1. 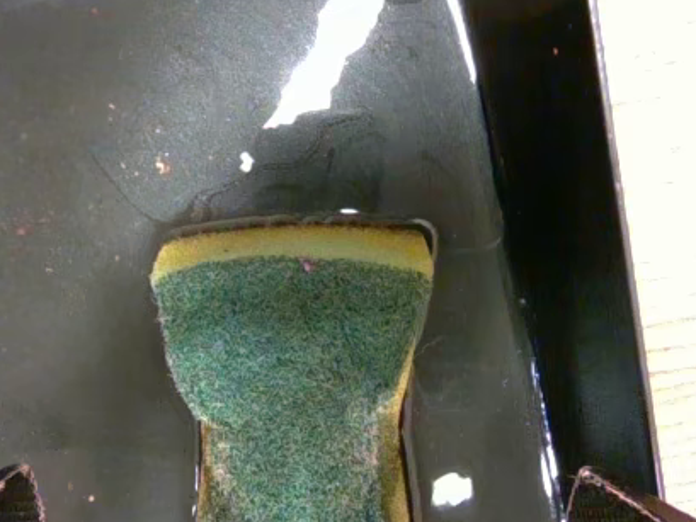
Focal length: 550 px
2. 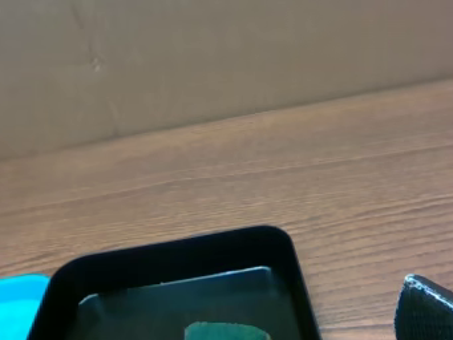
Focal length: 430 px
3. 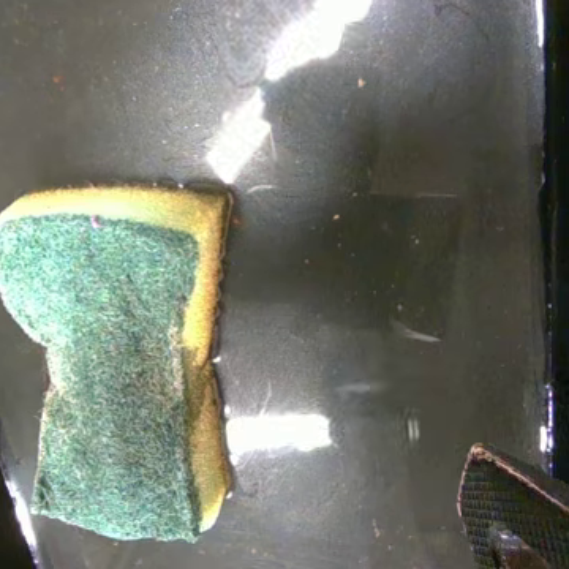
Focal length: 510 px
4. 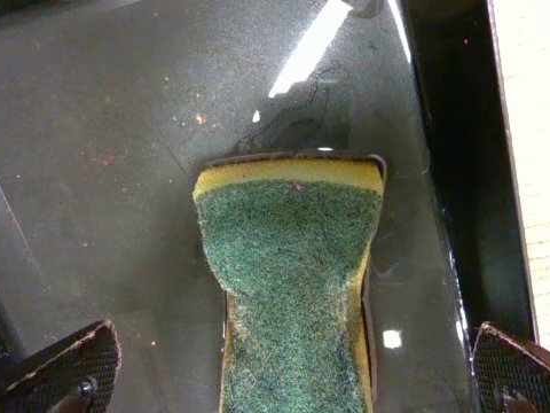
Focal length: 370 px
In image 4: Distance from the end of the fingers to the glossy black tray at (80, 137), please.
About 0.099 m.

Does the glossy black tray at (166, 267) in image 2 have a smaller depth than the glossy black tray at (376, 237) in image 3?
No.

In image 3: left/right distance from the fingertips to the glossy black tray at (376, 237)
Right: 0.042 m.

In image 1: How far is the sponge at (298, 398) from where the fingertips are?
About 0.018 m.

